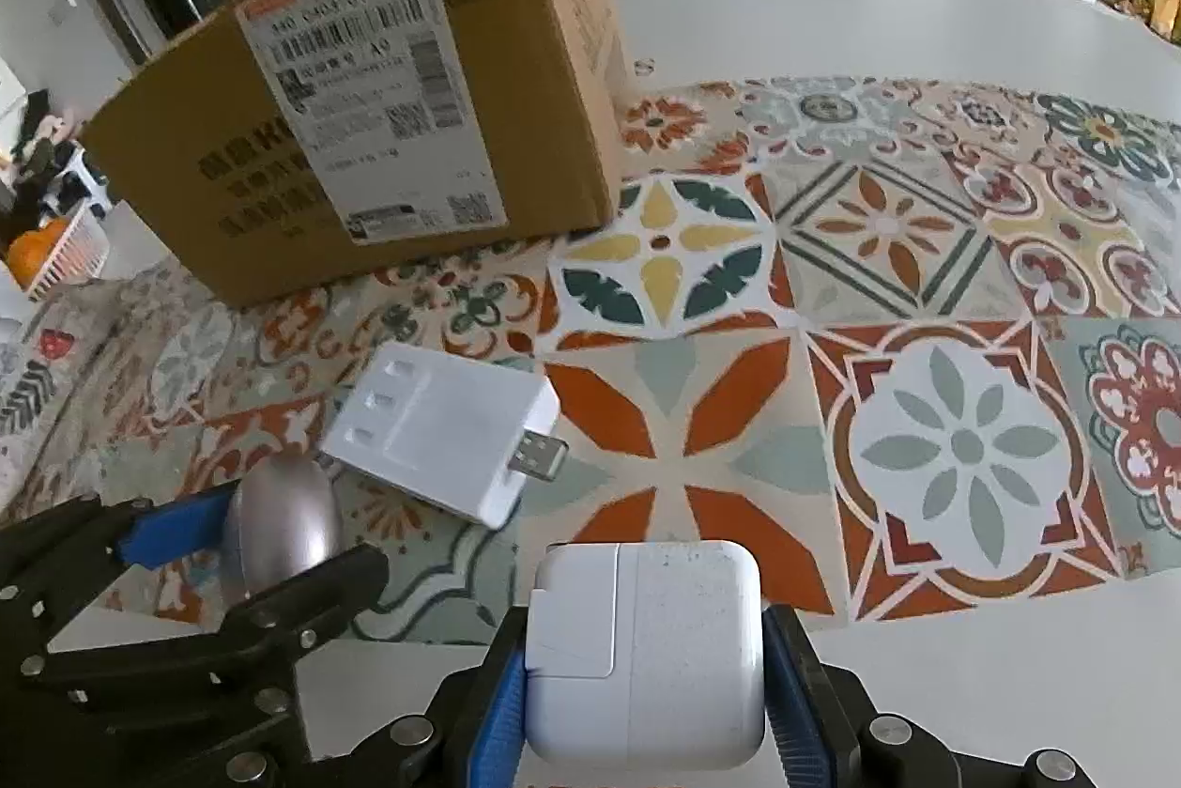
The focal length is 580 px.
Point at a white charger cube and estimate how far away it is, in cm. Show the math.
Pixel: (645, 653)
Edge pixels: (523, 661), (762, 657)
Size in pixels = √((762 − 523)² + (661 − 657)²) = 239 px
Actual size ≈ 4.4 cm
Depth = focal length × actual size ÷ size in pixels = 580 × 4.4 ÷ 239 = 10.7 cm
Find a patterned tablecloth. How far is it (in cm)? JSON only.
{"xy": [950, 437], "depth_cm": 16.0}
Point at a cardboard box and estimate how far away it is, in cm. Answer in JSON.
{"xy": [378, 106], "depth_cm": 15.9}
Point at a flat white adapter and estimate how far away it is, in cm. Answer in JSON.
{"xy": [444, 426], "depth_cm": 17.3}
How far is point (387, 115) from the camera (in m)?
0.16
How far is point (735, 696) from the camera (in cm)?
9.6
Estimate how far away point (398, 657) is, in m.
0.16
